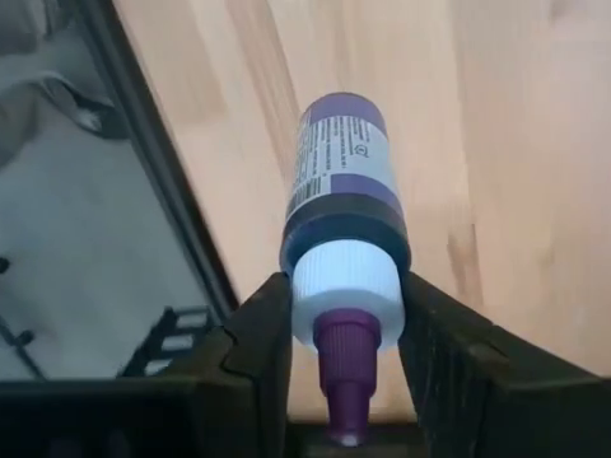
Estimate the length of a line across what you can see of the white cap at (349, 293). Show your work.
Actual size: about 2.3 cm
Endpoints: (293, 293), (400, 293)
Size in pixels = 400 - 293 = 107 px
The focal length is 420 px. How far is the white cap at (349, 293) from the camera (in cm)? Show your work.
Distance from the camera = focal length * actual size / size in pixels = 420 * 2.3 / 107 = 9.0 cm
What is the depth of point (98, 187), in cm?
32.5
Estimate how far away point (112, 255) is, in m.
0.35
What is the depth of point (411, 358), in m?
0.09
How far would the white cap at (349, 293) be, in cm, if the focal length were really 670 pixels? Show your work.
Distance from the camera = focal length * actual size / size in pixels = 670 * 2.3 / 107 = 14.4 cm
